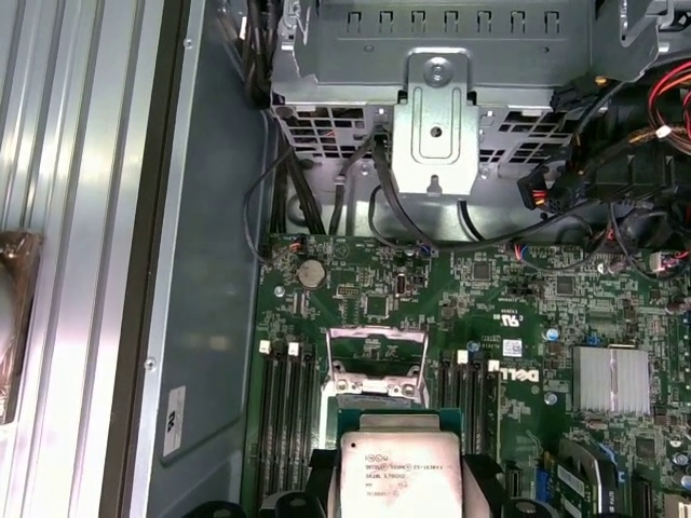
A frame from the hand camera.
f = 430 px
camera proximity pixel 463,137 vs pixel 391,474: pixel 391,474
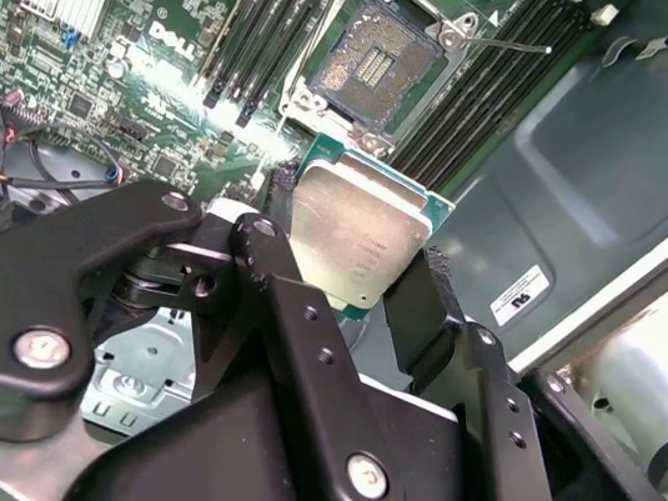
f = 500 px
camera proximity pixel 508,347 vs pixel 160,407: pixel 508,347
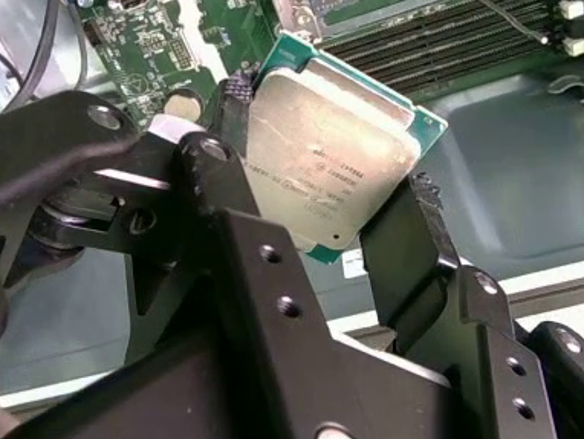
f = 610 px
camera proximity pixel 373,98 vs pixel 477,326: pixel 477,326
